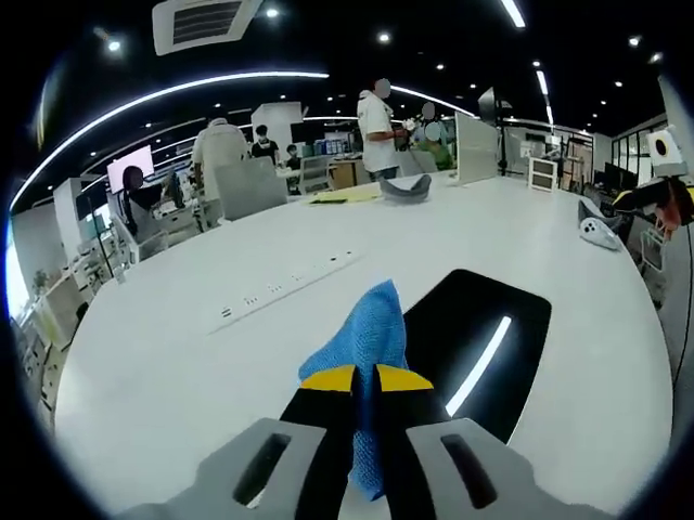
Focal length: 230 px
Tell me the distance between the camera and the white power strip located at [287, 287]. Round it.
33 cm.
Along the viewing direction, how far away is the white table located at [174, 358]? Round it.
20 cm.
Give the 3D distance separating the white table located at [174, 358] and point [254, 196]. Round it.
137 cm.
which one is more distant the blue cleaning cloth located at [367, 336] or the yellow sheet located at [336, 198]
The yellow sheet.
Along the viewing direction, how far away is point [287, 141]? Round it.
514 cm.
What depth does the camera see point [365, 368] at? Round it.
11 cm.
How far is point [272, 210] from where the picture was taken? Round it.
82 cm.
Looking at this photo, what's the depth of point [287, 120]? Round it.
501 cm.
